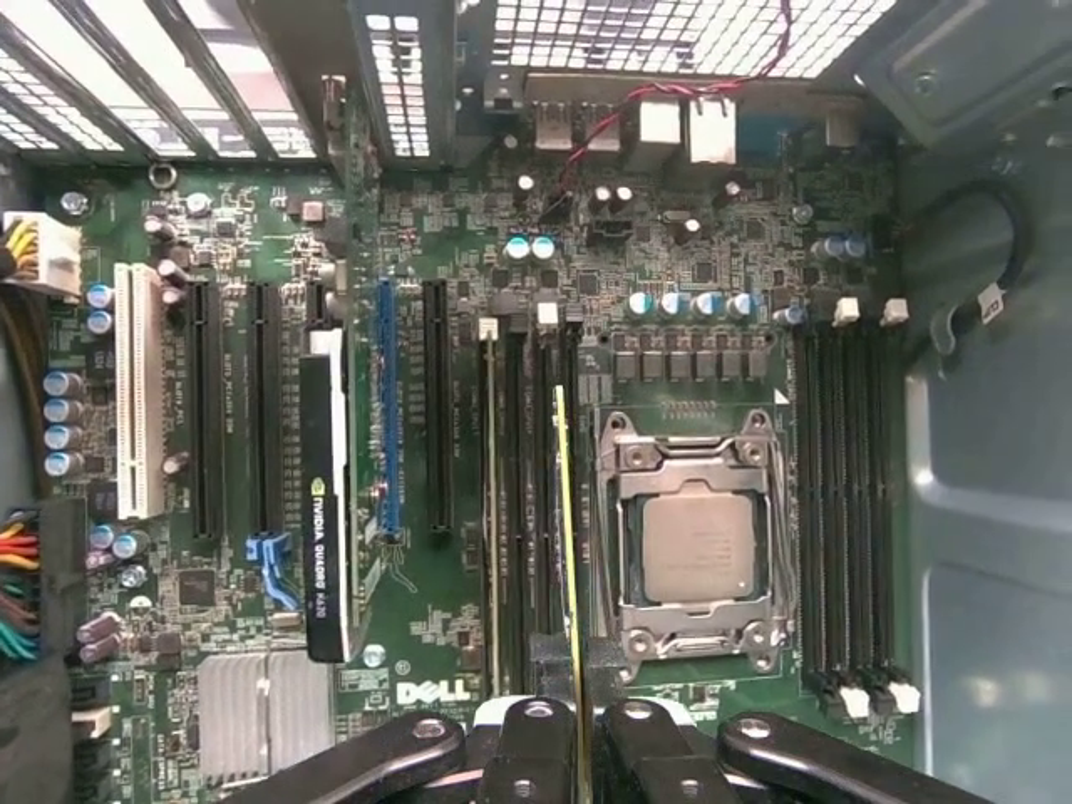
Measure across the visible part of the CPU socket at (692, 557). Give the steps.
True size ≈ 8.4 cm
Opposite edges: (688, 437), (696, 657)
Size in the image = √((696 − 688)² + (657 − 437)²) = 220 px
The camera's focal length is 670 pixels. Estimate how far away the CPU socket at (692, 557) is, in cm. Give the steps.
Depth = focal length × true size / size in the image = 670 × 8.4 / 220 = 25.6 cm
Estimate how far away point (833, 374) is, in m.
0.26
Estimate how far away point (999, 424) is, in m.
0.23
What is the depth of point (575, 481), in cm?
24.6
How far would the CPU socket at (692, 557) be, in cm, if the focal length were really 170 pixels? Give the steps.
Depth = focal length × true size / size in the image = 170 × 8.4 / 220 = 6.5 cm
